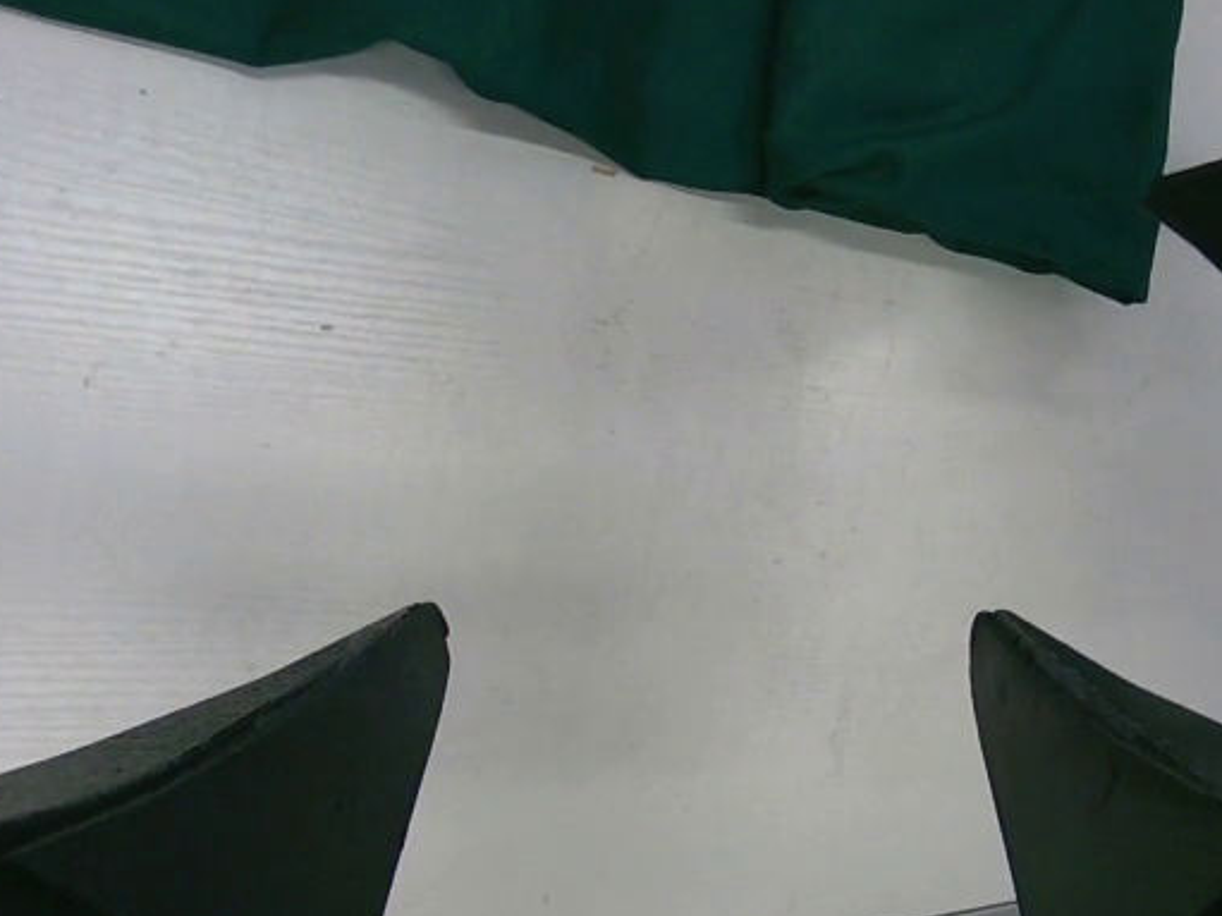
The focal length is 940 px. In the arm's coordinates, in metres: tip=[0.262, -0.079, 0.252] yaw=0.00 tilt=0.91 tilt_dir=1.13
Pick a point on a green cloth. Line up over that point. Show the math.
Green cloth: pixel (952, 87)
Spot straight below the gripper: (437, 510)
Error right in the picture ~ 0.201 m
Error up in the picture ~ 0.173 m
Picture right, in the arm's axes = (cos(yaw), sin(yaw)) = (cos(0.00), sin(0.00)) = (1.000, 0.000)
Picture up, in the arm's axes = (-sin(yaw), cos(yaw)) = (0.000, 1.000)
Move = error right * picture right + error up * picture up = 0.201 * (1.000, 0.000) + 0.173 * (0.000, 1.000) = (0.201, 0.173) m
New position = tip + move = (0.262, -0.079) + (0.201, 0.173) = (0.463, 0.094) m
Length of the move = sqrt(0.201**2 + 0.173**2) = 0.265 m
Lined up to begin with (within 0.02 m)? 0.265 >= 0.02, so no
